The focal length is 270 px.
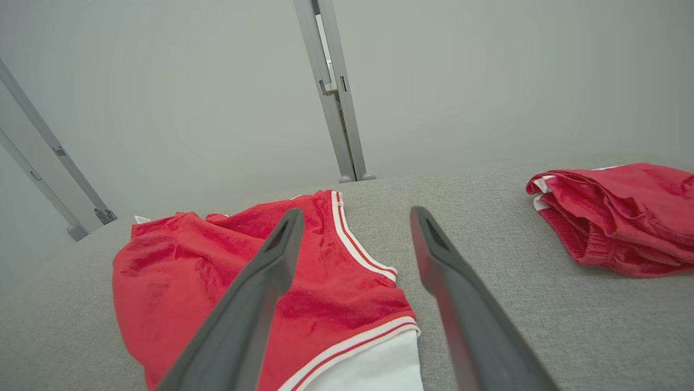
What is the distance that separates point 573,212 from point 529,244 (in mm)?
50

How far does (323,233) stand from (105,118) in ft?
3.025

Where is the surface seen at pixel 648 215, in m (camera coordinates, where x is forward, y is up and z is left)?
(0.187, -0.016, -0.221)

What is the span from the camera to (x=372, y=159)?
747 mm

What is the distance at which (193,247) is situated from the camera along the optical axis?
314 millimetres

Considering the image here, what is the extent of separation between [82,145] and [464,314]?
126.9 centimetres

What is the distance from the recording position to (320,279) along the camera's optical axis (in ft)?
0.844

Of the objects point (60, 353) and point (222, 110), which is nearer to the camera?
point (60, 353)

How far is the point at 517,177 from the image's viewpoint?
368 millimetres

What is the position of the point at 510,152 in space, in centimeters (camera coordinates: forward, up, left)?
(66.9, 10.4, -41.0)

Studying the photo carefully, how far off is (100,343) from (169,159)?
72.3 cm

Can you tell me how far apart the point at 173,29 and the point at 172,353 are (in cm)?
75.0

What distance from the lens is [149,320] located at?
0.767 ft

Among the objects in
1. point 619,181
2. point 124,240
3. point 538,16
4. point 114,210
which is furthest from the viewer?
point 114,210

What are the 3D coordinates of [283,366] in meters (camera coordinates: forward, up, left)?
(0.195, -0.126, 0.047)

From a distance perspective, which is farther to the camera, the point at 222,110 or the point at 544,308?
the point at 222,110

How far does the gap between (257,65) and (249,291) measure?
2.336 feet

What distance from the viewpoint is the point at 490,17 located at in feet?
1.760

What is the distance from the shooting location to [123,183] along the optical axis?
94.9 cm

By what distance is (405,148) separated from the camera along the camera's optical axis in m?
0.713

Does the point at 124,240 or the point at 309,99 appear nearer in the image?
the point at 124,240

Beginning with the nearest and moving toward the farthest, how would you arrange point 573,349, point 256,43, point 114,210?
point 573,349, point 256,43, point 114,210

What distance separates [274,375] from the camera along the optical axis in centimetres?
19.2
